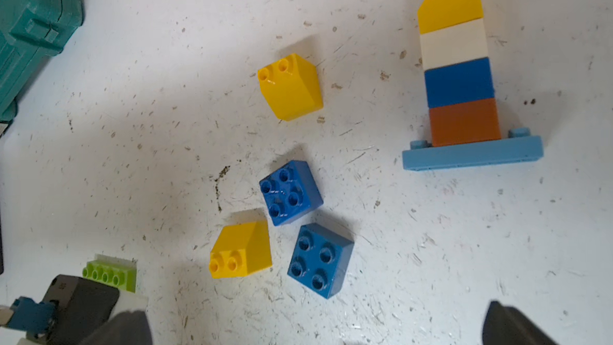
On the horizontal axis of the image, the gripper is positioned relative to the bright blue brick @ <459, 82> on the left.
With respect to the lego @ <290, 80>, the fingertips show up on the right side of the frame.
